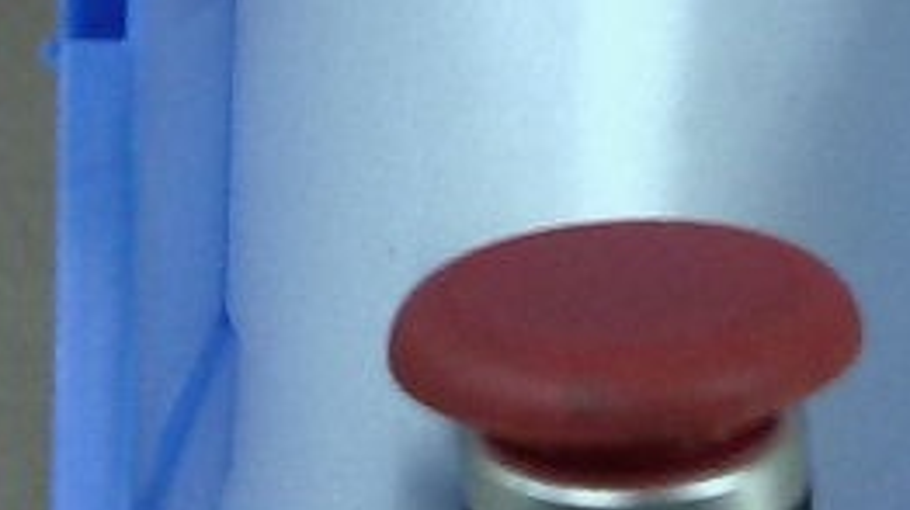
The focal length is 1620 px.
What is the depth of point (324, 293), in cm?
34.3
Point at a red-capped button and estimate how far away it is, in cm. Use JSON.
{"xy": [626, 352], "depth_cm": 14.3}
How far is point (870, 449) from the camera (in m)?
0.35
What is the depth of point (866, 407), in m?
0.35
